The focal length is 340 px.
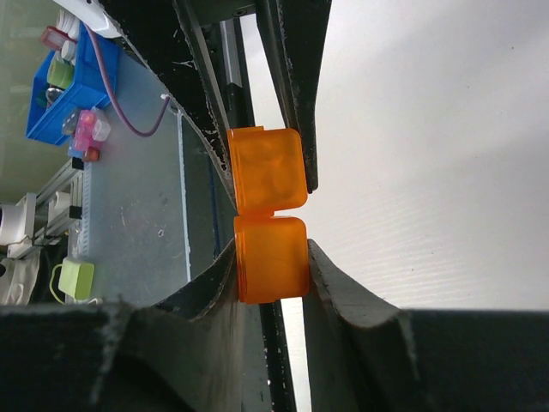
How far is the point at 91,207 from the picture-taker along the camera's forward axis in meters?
0.730

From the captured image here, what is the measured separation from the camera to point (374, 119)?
1.063ft

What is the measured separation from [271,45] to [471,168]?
0.701 ft

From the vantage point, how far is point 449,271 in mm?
261

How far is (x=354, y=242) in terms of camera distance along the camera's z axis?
1.043 feet

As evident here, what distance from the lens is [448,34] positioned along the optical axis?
29.0 centimetres

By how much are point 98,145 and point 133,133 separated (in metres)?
0.151

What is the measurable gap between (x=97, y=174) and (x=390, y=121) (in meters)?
0.660

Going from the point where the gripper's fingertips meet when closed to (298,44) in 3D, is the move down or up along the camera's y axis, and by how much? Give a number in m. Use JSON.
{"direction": "up", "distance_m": 0.067}

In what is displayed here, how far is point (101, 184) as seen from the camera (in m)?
0.715

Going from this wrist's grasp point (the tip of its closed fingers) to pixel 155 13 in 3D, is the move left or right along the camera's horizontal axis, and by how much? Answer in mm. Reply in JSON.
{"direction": "left", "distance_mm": 31}

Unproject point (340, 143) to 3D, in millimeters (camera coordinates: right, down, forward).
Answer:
(64, -66, 344)

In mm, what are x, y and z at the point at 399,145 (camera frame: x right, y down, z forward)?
(110, -57, 304)

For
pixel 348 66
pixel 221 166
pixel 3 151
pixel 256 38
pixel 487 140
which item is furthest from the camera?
pixel 3 151

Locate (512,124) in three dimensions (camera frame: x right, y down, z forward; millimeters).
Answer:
(176, -63, 249)

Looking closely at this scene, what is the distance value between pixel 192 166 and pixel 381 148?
29.1 cm

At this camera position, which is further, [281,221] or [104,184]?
[104,184]

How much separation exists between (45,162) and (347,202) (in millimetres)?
1382

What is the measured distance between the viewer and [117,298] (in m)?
0.588

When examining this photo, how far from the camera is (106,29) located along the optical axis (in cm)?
37.8

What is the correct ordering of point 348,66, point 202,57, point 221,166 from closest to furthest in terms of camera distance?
point 202,57 → point 221,166 → point 348,66

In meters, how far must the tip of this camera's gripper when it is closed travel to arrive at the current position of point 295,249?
0.039

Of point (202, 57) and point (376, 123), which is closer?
point (202, 57)

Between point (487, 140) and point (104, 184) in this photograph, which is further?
point (104, 184)

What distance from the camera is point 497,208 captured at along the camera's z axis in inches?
9.73

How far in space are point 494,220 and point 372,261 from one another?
10.2 cm

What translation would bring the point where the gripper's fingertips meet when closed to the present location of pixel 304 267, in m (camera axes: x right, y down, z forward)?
(0.010, 0.003, -0.038)
